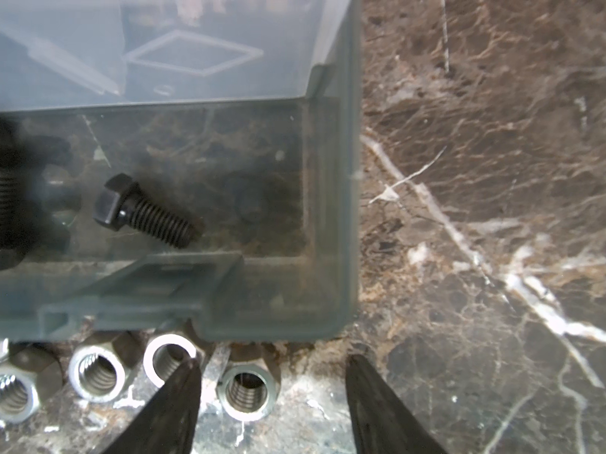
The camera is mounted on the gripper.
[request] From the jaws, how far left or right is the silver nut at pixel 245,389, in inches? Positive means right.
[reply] -0.5
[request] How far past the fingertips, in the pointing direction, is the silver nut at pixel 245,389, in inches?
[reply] 0.3
